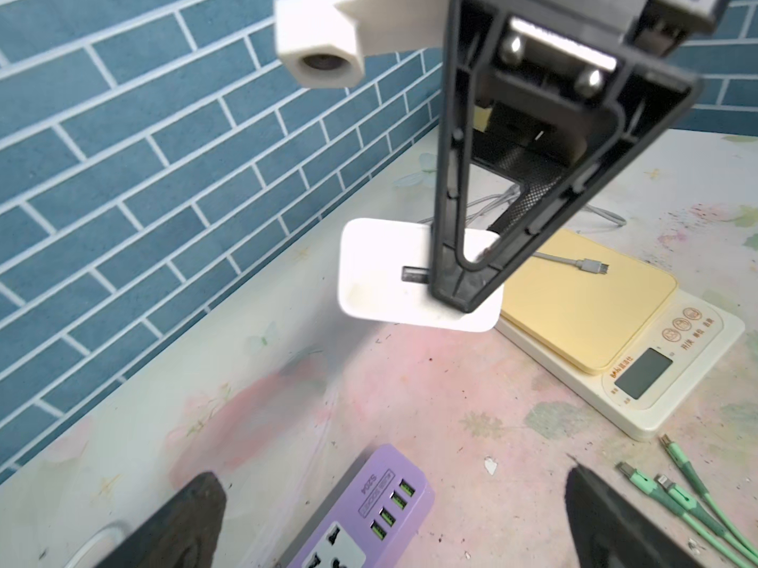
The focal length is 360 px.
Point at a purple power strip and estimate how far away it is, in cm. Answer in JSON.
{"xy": [381, 509], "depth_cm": 25.2}
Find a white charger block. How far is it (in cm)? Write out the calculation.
Position in the image: (384, 247)
Edge pixels: (415, 324), (427, 225)
Apparent size = sqrt((427 - 415)^2 + (324 - 225)^2) = 100 px
Real size: about 3.1 cm
Depth = focal length * real size / apparent size = 360 * 3.1 / 100 = 11.2 cm
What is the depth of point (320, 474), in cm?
30.7
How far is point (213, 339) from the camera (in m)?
0.45
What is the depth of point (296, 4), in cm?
11.5
